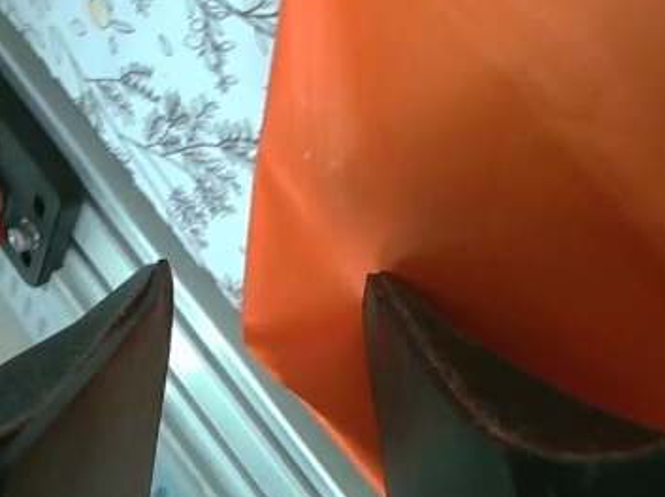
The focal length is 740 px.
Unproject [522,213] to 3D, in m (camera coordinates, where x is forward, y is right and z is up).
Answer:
(0.123, 0.031, 0.006)

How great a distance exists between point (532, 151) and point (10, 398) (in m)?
0.08

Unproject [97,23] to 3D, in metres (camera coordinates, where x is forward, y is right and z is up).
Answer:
(0.198, -0.066, 0.063)

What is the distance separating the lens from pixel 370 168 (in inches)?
5.36

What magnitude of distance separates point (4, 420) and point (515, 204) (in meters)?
0.08

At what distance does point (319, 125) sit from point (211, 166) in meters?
0.06

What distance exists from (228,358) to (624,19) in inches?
6.24

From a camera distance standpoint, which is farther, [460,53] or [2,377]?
[460,53]

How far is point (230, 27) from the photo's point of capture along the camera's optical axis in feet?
0.54

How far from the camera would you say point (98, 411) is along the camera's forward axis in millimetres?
90

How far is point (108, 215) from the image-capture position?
0.24 m

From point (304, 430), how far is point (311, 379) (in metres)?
0.06

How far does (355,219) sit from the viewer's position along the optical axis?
14.3 centimetres

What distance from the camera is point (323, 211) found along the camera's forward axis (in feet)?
0.48

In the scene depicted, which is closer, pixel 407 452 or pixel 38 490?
pixel 38 490

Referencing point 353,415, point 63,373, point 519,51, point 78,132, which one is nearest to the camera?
point 63,373

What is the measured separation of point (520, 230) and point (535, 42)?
0.03m

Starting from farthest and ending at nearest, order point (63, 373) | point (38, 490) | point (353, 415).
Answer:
point (353, 415) → point (63, 373) → point (38, 490)

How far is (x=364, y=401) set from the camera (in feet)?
0.52

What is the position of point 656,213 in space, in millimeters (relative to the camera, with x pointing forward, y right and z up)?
(111, 47, 5)

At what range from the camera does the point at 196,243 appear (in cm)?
21.1

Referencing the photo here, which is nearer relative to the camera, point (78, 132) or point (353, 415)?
point (353, 415)

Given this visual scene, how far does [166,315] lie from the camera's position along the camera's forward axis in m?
0.14
